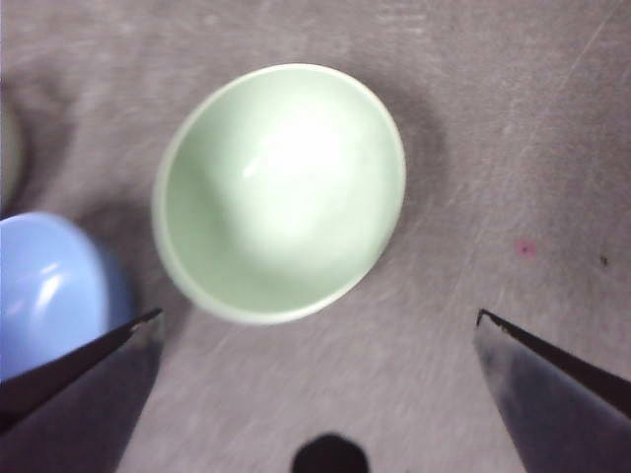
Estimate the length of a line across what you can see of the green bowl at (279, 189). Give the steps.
Physical span ≈ 13.9 cm
Edge pixels: (182, 290), (375, 96)
Span in pixels = sqrt((375 - 182)^2 + (290 - 96)^2) = 274 px
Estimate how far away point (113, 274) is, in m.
0.262
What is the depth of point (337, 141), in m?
0.269
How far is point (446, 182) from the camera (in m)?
0.260
